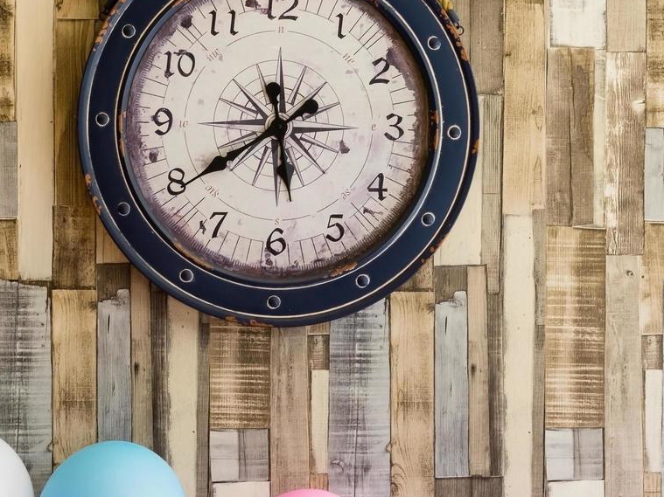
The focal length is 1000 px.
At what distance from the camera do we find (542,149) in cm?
209

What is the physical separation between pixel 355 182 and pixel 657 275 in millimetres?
669

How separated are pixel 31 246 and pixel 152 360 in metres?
0.34

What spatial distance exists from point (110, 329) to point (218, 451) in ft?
1.10

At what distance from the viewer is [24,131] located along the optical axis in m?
1.99

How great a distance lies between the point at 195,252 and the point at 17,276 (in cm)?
37

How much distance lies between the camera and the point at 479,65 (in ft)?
6.79

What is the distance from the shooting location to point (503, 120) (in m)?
2.08

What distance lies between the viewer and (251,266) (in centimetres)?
198

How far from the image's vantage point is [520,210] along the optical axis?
2.09 meters

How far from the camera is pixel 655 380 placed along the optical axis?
2113 millimetres

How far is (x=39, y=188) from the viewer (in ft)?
6.52

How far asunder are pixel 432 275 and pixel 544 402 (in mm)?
357

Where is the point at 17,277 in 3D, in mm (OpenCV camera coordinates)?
(-636, 58, 1992)

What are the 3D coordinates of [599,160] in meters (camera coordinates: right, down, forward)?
(0.55, -0.18, 2.10)

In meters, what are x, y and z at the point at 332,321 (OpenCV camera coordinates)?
(0.00, 0.15, 2.06)

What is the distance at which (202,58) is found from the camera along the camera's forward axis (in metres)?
1.95

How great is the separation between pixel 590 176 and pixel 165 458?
41.5 inches
